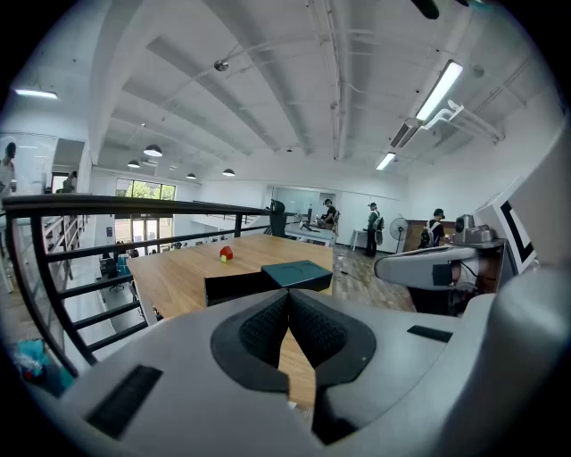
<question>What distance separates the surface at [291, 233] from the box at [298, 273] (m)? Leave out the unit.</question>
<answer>1.71</answer>
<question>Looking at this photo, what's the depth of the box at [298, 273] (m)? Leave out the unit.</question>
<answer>0.47</answer>
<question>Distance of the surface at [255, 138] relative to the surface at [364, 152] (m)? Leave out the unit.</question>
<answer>4.13</answer>
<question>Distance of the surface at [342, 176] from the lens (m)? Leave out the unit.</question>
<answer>5.16</answer>
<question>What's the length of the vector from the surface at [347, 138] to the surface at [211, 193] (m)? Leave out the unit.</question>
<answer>6.74</answer>
